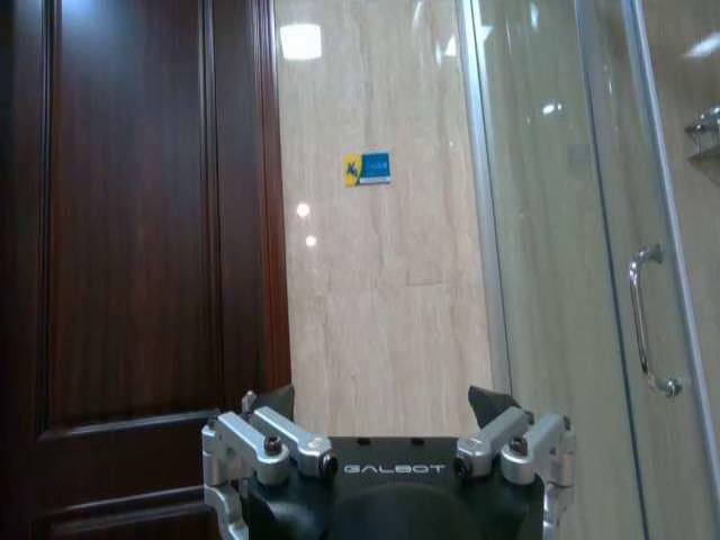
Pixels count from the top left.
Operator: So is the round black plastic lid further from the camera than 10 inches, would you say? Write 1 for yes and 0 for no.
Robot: This image doesn't seem to have a round black plastic lid in it.
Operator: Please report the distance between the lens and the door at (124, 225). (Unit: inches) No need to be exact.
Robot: About 37 inches
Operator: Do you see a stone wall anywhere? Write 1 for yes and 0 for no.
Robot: 1
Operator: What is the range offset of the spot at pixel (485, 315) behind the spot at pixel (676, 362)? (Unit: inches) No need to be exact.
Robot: About 17 inches
